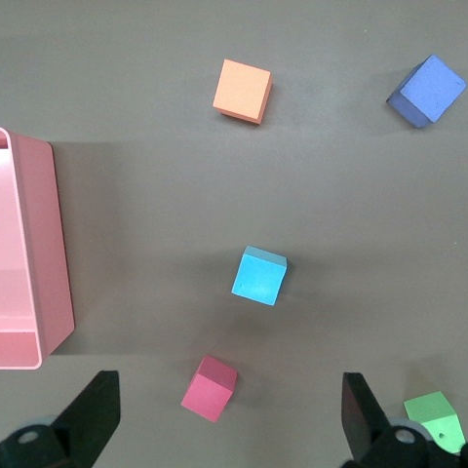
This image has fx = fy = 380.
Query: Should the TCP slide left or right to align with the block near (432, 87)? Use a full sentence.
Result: Relative to my fingers, the block near (432, 87) is on my right.
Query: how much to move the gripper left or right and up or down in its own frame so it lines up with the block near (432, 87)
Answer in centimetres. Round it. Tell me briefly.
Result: Move 23 centimetres right and 22 centimetres up.
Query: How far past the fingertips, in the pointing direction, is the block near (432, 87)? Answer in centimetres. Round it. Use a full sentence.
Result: Along the gripper's pointing direction, the block near (432, 87) lies ahead of the fingertips by 32 centimetres.
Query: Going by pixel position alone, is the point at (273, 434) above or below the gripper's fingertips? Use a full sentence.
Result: The point at (273, 434) appears below the gripper's fingertips in the image.
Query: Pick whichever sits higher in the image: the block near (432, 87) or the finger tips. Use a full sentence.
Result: The block near (432, 87) is higher in the image.
